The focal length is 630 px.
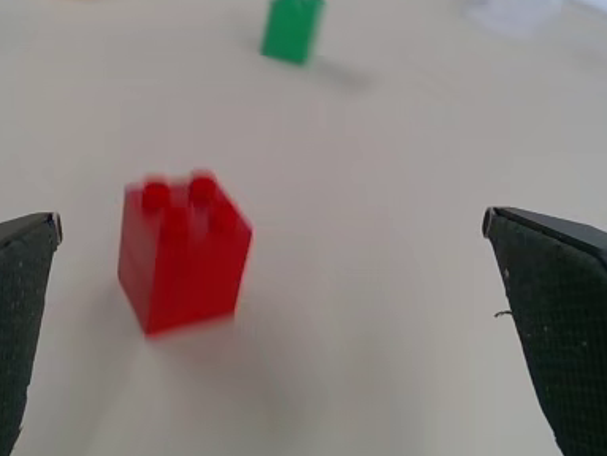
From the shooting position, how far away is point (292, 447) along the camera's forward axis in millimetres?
174

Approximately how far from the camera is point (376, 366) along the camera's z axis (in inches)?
8.08

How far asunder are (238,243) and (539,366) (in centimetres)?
10.5

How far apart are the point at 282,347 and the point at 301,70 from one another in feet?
0.790

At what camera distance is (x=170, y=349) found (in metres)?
0.193

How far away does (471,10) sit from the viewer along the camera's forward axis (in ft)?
1.980

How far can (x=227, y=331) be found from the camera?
20.4 cm

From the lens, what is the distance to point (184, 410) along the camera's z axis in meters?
0.177

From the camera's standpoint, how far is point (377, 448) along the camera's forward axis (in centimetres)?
17.9

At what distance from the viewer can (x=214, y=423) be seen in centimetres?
17.5

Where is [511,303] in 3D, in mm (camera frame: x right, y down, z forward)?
(32, 11, 100)

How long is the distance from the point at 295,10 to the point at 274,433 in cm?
27.9

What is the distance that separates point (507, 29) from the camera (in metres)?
0.589

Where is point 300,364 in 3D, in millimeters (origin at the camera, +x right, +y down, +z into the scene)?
(-1, 43, 201)

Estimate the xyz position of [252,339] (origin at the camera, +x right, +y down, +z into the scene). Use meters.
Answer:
(-0.017, 0.036, 0.204)
